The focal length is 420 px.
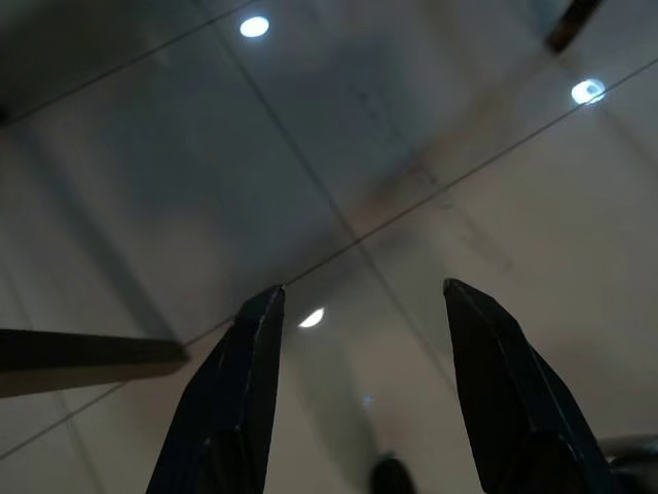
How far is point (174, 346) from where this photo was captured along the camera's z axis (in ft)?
2.26

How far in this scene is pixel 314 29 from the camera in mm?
848

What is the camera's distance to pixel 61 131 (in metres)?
0.82

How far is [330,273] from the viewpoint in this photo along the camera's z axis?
71.2cm

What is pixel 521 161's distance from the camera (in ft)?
2.57

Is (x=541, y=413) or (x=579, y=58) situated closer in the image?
(x=541, y=413)

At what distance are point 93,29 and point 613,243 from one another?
1.09 m

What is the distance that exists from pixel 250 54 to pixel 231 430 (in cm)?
88.6

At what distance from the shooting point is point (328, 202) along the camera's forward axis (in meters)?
0.75

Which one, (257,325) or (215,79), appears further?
(215,79)

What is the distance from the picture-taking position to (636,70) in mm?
824

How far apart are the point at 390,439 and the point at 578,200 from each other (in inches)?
21.22

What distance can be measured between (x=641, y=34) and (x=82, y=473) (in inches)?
49.77

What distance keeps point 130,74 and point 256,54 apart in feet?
0.83

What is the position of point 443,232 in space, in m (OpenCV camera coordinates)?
(0.191, -0.025, 0.732)

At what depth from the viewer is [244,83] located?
822 millimetres

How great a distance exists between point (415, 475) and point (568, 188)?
563mm

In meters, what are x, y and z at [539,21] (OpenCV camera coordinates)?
(0.413, -0.452, 0.848)

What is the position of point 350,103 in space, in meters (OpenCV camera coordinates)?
(0.032, -0.272, 0.804)

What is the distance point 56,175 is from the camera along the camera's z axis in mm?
804
